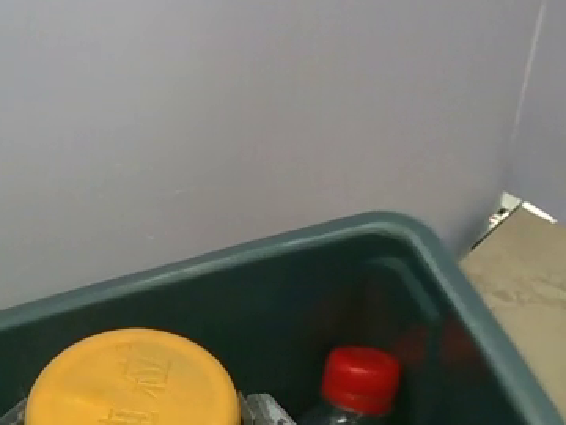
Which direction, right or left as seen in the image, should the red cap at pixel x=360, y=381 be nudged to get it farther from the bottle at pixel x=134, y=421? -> right
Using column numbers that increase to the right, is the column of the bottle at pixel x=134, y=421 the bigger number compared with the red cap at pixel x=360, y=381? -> no
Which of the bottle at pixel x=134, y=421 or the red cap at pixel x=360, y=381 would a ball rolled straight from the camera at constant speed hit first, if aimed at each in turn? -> the bottle
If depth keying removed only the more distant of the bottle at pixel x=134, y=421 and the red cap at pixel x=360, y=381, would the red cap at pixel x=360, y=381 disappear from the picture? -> yes
